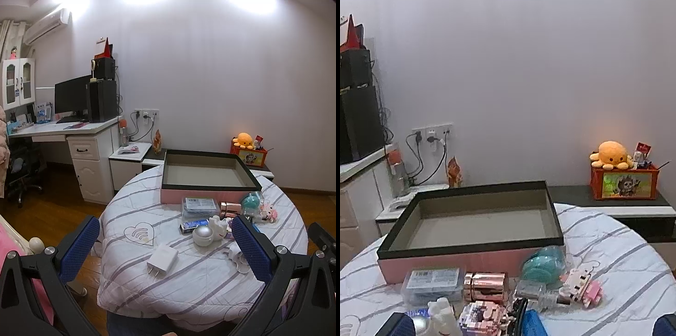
(1) From the camera, how far is the big open pink box near (473,264)?
A) 132 cm
B) 71 cm
C) 38 cm
Solution: C)
(2) Is it more than 20 cm from the camera to the small white animal toy near (444,320)?
A) Yes
B) No
Solution: A)
(3) What's the camera's distance to the black hair clip near (517,326)?
A) 48 cm
B) 27 cm
C) 16 cm
Solution: B)
